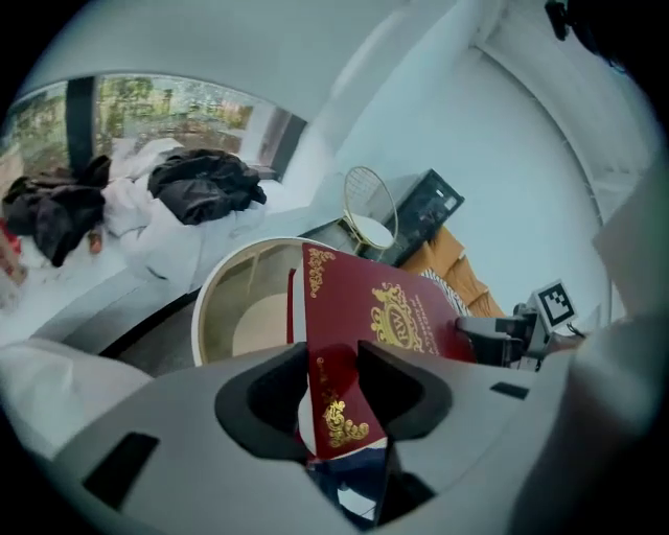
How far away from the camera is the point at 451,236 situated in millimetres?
1343

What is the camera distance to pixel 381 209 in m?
1.628

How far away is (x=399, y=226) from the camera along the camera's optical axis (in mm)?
1312

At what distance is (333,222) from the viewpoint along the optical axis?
166.6 cm

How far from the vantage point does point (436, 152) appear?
114.2 centimetres

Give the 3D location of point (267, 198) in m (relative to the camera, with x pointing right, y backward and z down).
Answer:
(-0.328, -0.722, -0.337)

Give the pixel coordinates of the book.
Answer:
[366,325]

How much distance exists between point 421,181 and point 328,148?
807 mm

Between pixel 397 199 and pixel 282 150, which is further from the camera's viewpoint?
pixel 397 199

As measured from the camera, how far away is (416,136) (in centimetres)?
114.8

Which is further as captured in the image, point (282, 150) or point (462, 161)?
point (462, 161)

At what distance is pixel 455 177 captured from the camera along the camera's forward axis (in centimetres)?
116.6

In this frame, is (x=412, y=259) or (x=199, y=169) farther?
(x=412, y=259)

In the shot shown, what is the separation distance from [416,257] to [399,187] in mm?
751

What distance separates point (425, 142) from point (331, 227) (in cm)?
128.3

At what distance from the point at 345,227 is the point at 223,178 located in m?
1.486

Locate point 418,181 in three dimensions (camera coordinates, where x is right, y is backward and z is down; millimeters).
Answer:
(696, -1100, -682)

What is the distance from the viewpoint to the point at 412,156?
49.43 inches
